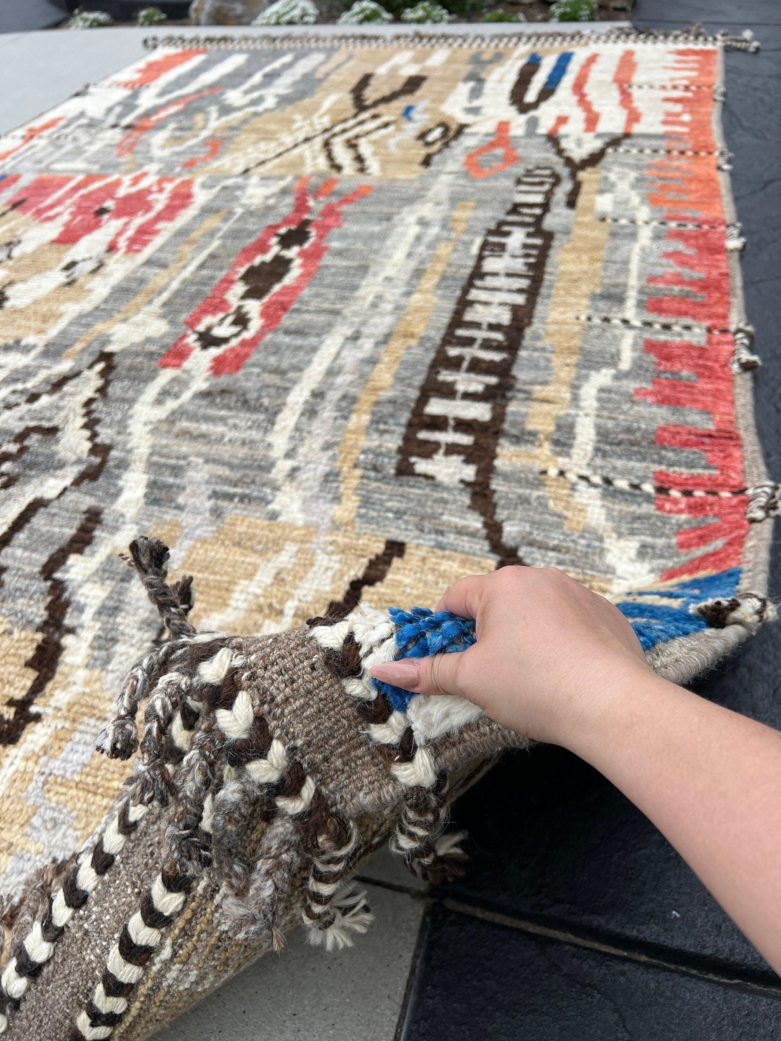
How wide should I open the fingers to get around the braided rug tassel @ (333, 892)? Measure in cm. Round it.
Approx. 3 centimeters.
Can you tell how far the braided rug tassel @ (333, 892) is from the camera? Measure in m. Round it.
Approx. 0.54 meters.
